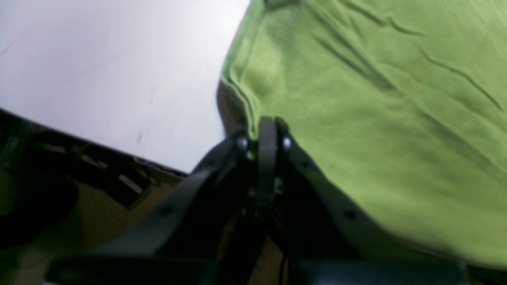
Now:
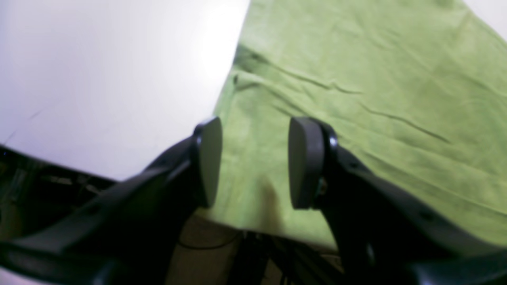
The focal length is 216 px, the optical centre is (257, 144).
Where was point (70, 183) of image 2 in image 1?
[64, 151]
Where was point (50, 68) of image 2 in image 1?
out of view
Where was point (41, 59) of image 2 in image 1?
out of view
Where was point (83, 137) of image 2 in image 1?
[47, 80]
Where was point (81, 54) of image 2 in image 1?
out of view
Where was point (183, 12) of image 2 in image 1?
out of view
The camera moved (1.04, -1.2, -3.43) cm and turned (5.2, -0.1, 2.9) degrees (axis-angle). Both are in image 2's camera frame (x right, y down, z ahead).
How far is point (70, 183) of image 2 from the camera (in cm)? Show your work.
Same point in image 1: (64, 151)
Lens distortion: small
Without the rotation = (64, 151) rotated by (-5.2, 0.1, -2.9) degrees = (64, 181)
Shift in x = 64 - 70 = -6 px, too small to triangulate
Depth by eye ≈ 70.6 cm
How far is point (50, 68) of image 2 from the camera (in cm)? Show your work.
Same point in image 1: out of view, so can't triangulate
Depth by eye ≈ 14.2 cm
